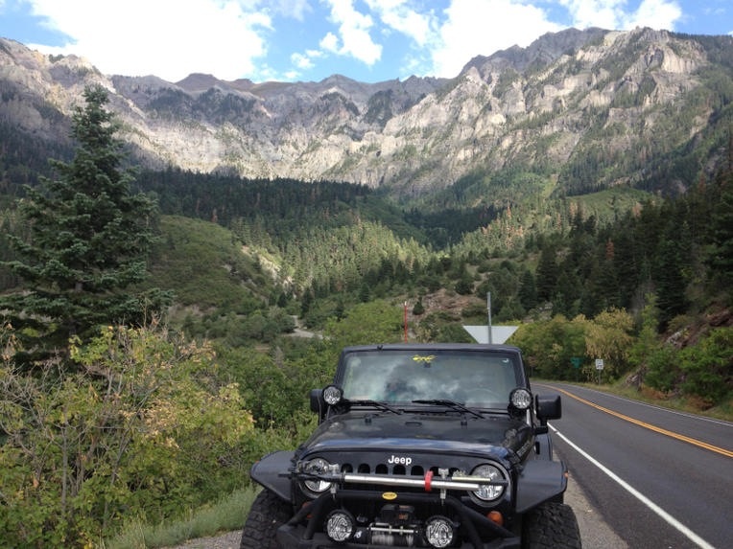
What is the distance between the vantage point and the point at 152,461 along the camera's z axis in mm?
8875

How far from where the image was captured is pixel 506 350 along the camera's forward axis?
17.5 ft

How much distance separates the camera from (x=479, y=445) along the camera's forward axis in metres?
3.90

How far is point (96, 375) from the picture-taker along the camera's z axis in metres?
15.2

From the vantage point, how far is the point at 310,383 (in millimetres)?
19750

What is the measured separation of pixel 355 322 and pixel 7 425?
19957 mm

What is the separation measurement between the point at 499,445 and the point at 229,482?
7.89 metres

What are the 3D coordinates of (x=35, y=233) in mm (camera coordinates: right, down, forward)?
(-11199, -1394, 19125)

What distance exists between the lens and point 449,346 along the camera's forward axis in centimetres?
545

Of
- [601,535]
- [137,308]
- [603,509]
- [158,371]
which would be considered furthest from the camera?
[137,308]

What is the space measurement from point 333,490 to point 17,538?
280 inches

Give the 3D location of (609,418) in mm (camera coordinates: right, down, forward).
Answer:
(9016, 5335, 20984)

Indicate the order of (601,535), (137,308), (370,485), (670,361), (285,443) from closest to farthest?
(370,485), (601,535), (285,443), (137,308), (670,361)

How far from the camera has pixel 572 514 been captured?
4105mm

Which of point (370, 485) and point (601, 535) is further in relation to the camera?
point (601, 535)

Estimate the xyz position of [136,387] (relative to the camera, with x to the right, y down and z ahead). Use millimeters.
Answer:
(-3758, 1852, 9258)

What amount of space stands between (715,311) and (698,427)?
19.9 m

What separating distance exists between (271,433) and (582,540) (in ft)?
27.7

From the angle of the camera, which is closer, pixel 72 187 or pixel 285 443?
pixel 285 443

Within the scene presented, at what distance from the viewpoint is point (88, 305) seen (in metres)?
18.5

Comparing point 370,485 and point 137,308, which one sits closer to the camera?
point 370,485

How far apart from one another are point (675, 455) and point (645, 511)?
5412mm

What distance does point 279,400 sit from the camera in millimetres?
18797
